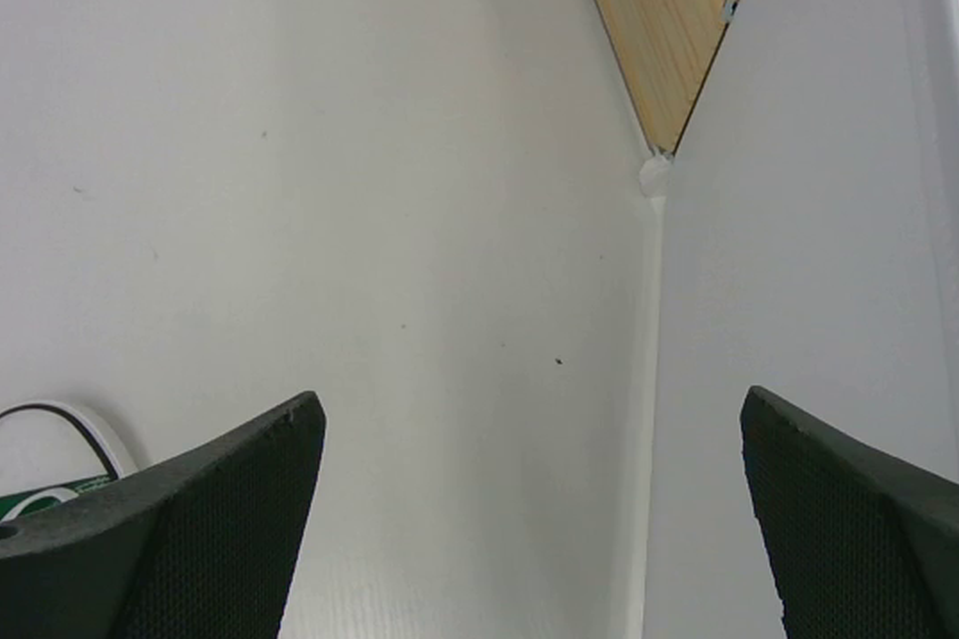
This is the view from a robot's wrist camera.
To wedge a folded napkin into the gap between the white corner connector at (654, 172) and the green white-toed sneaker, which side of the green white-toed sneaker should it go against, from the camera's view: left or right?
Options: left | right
right
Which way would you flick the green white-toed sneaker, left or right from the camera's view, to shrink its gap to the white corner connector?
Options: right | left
right
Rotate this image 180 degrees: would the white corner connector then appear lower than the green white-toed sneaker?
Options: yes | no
yes
